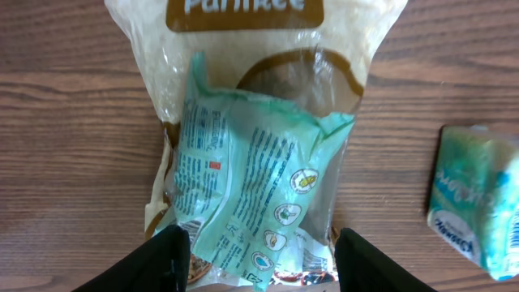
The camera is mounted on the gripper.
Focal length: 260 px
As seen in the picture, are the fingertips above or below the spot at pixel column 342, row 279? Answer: above
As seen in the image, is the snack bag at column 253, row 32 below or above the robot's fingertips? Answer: above
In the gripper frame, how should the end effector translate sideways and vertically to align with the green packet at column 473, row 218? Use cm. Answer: right by 12.3 cm, down by 3.1 cm
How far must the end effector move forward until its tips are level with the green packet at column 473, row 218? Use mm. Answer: 46 mm
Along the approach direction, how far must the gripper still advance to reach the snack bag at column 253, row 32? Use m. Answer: 0.052 m
